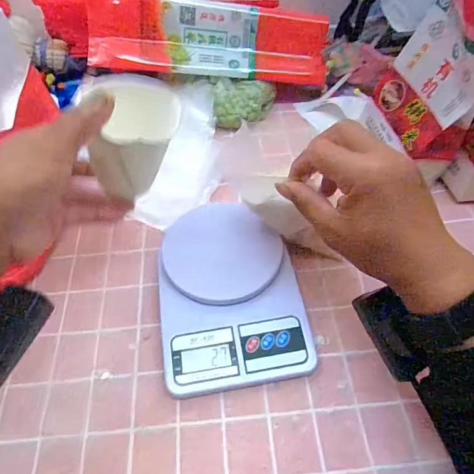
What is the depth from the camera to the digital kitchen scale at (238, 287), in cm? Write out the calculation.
Edge pixels: (235, 202), (235, 387)
Physical size across the line of sight: about 18.8 cm
Apparent size = 387 - 202 = 185 px
Focal length: about 390 px
Depth = focal length * physical size / apparent size = 390 * 18.8 / 185 = 39.6 cm
